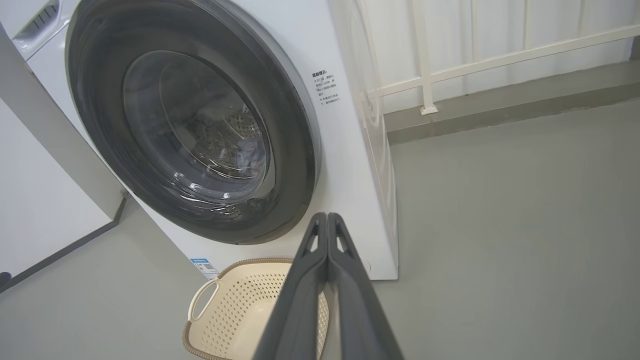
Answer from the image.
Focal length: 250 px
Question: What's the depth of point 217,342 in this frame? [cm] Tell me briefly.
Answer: Point 217,342 sits 53.7cm from the camera.

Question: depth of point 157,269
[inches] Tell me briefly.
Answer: Point 157,269 is at a depth of 36.3in.

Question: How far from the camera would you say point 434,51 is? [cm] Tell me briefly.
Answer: The distance between the lens and point 434,51 is 102.4cm.

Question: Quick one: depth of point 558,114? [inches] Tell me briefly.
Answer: The range from the camera to point 558,114 is 36.3in.

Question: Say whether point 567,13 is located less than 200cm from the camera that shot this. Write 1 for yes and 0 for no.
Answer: 1

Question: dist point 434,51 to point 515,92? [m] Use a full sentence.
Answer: The actual distance between point 434,51 and point 515,92 is close to 0.386m.

